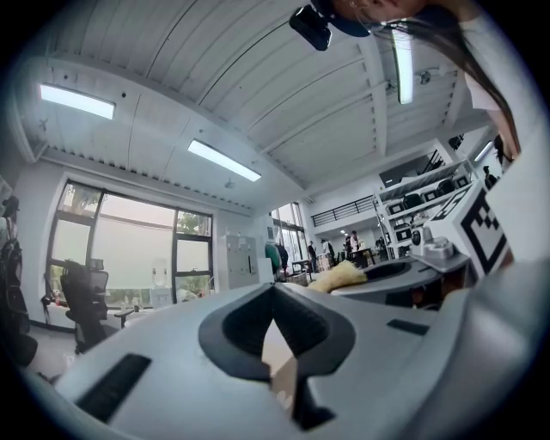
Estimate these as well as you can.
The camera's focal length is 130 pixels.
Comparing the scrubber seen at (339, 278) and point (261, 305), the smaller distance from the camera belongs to point (261, 305).
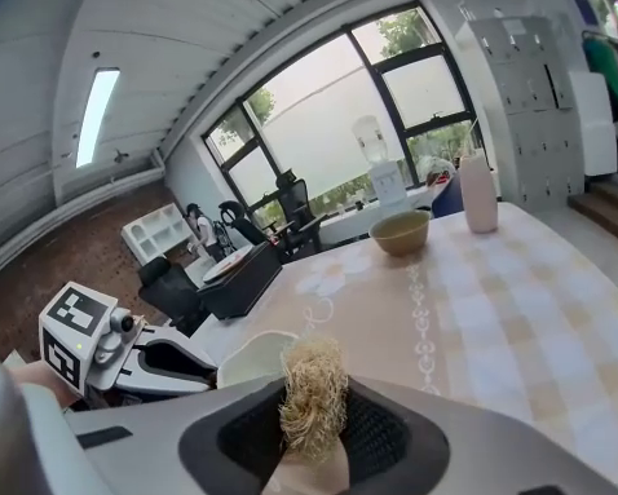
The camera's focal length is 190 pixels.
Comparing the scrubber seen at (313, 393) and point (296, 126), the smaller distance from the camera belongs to the scrubber seen at (313, 393).
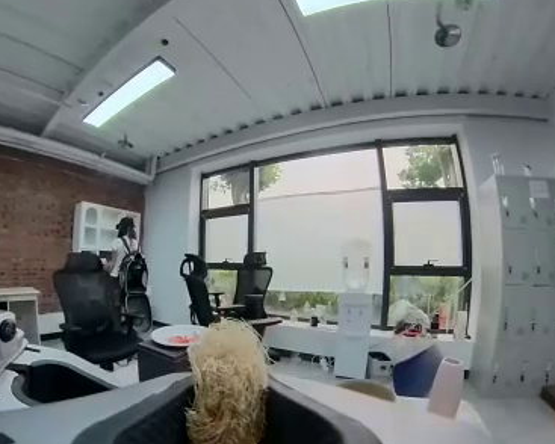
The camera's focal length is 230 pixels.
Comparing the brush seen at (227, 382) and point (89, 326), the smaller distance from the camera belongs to the brush seen at (227, 382).
